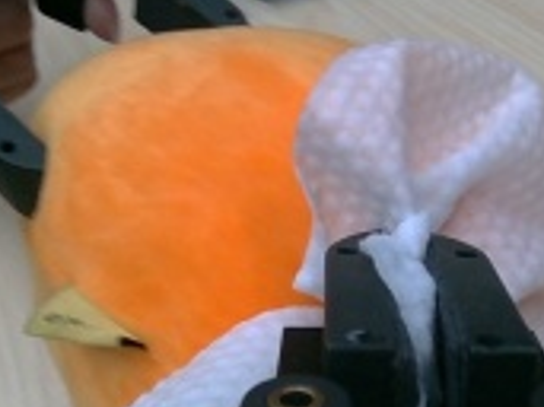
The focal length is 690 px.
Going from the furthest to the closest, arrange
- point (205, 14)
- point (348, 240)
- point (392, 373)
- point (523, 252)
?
point (205, 14)
point (523, 252)
point (348, 240)
point (392, 373)

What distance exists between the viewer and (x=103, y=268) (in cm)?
12.9

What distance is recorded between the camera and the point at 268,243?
0.399ft

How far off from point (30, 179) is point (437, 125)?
0.086 meters

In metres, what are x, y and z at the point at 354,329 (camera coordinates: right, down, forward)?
(0.009, 0.014, 0.077)

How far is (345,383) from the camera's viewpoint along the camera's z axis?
0.074 m

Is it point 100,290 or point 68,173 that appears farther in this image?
point 68,173

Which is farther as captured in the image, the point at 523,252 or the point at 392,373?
the point at 523,252

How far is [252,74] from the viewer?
14.8 centimetres

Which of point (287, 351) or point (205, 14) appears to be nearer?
point (287, 351)

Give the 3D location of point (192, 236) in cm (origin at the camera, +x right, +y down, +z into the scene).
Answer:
(-1.4, 0.6, 12.9)

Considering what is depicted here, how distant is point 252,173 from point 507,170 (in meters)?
0.048

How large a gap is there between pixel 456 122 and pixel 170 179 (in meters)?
0.059

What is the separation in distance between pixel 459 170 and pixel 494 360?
0.054 metres

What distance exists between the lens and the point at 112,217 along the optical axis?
0.144 metres

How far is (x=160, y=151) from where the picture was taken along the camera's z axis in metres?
0.148

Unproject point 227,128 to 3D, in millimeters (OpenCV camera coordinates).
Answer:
(-9, -15, 145)

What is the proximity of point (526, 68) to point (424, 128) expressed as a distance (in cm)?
20.2

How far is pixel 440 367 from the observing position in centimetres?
8.3

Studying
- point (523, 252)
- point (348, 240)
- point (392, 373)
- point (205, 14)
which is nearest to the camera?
point (392, 373)

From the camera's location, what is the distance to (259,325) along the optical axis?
0.341ft

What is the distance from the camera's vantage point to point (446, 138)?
0.397ft

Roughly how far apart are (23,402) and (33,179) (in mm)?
100
